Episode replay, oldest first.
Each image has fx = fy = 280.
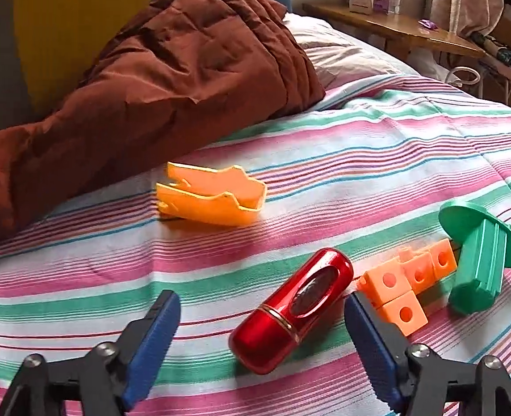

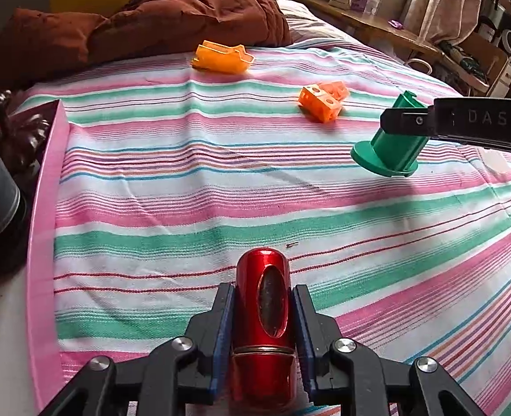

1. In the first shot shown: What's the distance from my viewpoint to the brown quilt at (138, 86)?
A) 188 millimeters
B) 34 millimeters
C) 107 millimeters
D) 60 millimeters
A
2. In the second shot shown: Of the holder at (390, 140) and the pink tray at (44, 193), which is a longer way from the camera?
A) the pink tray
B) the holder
B
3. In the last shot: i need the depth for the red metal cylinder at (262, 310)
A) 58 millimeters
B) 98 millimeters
B
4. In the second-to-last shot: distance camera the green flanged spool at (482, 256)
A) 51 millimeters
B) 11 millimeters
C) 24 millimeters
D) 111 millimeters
D
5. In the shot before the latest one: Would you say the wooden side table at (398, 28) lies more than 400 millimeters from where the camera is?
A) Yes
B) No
A
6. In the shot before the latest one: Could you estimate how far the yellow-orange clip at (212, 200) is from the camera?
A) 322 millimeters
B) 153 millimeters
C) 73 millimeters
B
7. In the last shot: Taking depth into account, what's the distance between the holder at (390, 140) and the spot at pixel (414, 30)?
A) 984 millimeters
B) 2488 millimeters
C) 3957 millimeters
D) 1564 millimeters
D
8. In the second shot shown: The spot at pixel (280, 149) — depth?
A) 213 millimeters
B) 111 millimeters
A
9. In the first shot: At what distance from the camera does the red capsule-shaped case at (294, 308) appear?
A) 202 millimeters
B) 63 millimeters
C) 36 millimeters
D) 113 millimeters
D
